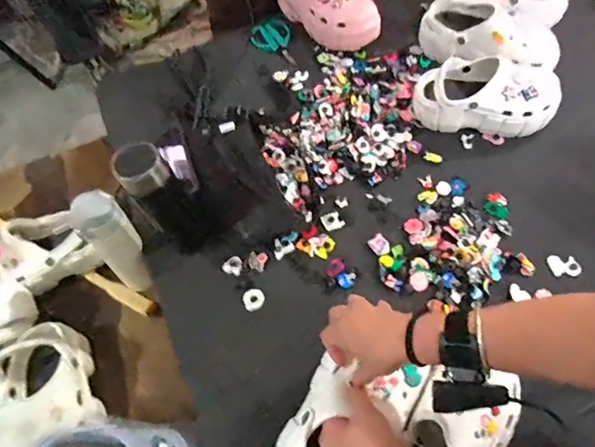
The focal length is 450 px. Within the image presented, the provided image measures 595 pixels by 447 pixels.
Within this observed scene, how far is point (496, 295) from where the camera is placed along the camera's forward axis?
64.0 cm

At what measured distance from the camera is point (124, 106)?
0.883 meters

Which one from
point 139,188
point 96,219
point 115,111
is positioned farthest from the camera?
point 115,111

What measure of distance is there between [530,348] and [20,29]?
2.257 metres

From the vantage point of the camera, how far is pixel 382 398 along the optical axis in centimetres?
51.2

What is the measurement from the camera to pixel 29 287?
2.706 ft

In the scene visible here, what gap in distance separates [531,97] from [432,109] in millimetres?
163

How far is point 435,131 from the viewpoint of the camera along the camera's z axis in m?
0.779

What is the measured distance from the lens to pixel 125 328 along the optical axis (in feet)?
2.650

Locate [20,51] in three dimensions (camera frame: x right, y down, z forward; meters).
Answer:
(-1.154, -0.730, 2.012)

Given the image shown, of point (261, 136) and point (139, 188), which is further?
point (261, 136)

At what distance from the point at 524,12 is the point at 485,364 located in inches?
26.92

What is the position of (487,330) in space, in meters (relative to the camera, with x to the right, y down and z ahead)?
(0.169, 0.094, 0.389)

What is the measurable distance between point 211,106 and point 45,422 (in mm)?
546

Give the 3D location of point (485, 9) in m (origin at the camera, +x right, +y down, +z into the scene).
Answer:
(0.354, -0.399, 0.803)

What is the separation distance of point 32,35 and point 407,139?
186.4 centimetres

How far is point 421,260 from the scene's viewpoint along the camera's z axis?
672 millimetres

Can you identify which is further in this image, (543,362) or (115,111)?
(115,111)

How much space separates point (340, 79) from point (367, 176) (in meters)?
0.231

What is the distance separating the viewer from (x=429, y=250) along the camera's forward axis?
0.674 m

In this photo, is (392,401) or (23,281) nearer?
(392,401)

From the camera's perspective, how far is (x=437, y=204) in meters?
0.717

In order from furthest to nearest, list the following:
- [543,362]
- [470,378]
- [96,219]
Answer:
1. [96,219]
2. [470,378]
3. [543,362]
